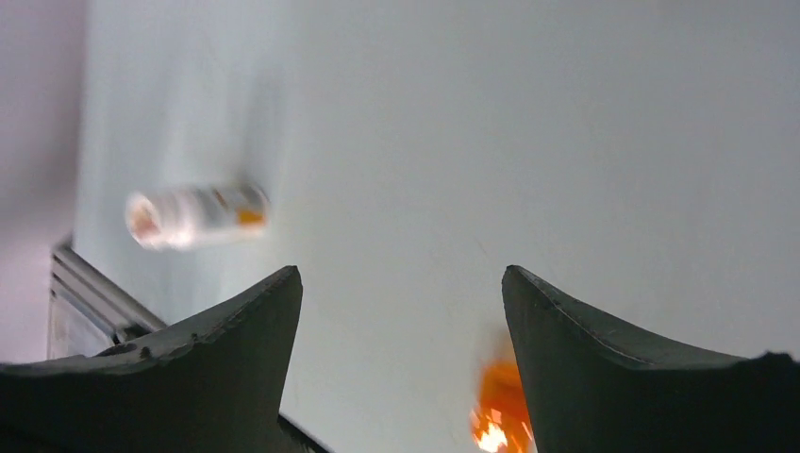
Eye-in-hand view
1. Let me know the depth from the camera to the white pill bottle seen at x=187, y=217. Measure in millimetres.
310
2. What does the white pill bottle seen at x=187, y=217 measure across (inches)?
1.9
